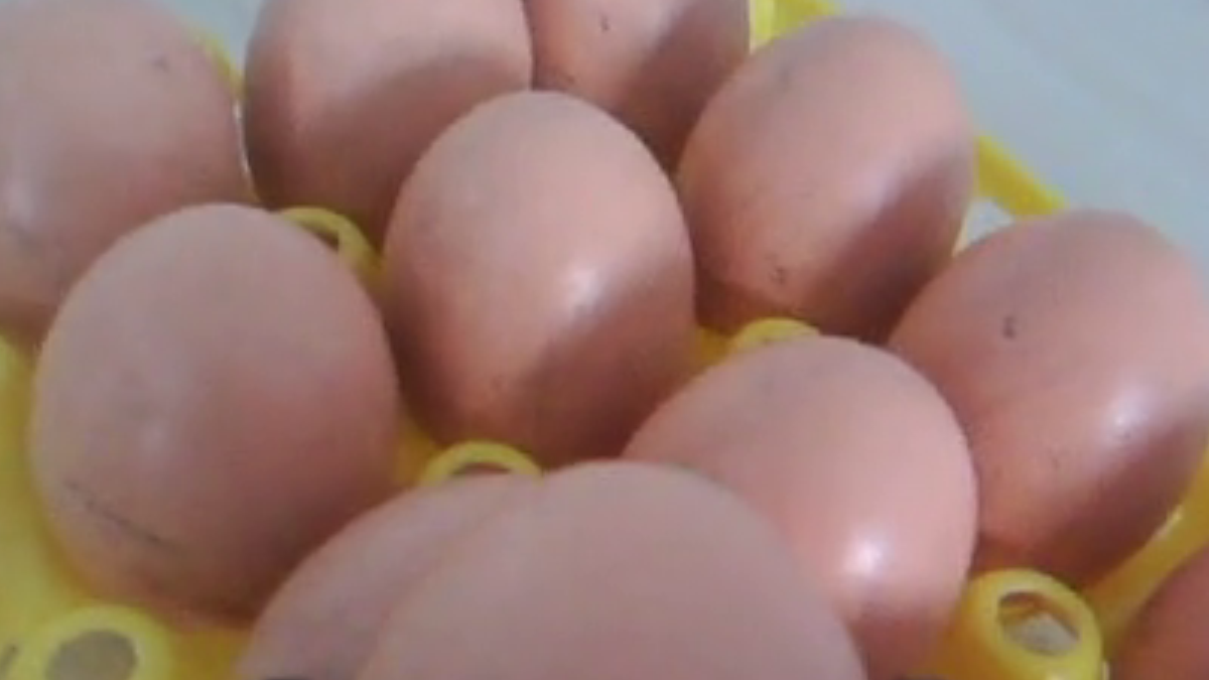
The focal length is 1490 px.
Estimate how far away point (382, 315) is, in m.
0.195
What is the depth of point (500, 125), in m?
0.188
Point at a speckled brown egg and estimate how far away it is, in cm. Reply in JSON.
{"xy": [1071, 333], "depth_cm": 18.2}
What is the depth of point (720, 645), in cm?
9.9
